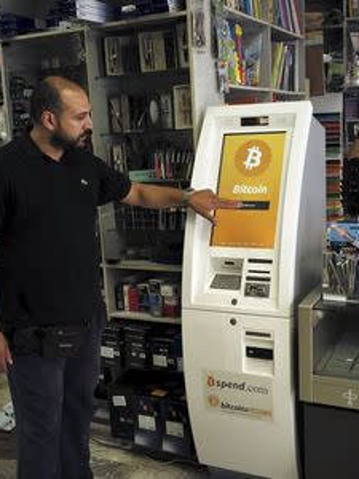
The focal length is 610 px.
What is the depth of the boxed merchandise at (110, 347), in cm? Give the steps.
Edges: (111, 321), (111, 368)
Physical size ≈ 22.7 cm
Size in pixels = 368 − 321 = 47 px
Depth = focal length × physical size ÷ size in pixels = 610 × 22.7 ÷ 47 = 294.6 cm
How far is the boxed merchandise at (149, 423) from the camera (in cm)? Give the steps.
Edges: (150, 389), (147, 449)
Physical size ≈ 27.8 cm
Size in pixels = √((150 − 147)² + (449 − 389)²) = 60 px
Depth = focal length × physical size ÷ size in pixels = 610 × 27.8 ÷ 60 = 282.6 cm
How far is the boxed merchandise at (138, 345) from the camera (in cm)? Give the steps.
Edges: (136, 323), (136, 368)
Physical size ≈ 21.0 cm
Size in pixels = 368 − 323 = 45 px
Depth = focal length × physical size ÷ size in pixels = 610 × 21.0 ÷ 45 = 284.7 cm
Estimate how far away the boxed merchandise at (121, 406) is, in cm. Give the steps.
Edges: (124, 371), (127, 441)
Physical size ≈ 32.9 cm
Size in pixels = √((127 − 124)² + (441 − 371)²) = 70 px
Depth = focal length × physical size ÷ size in pixels = 610 × 32.9 ÷ 70 = 286.7 cm
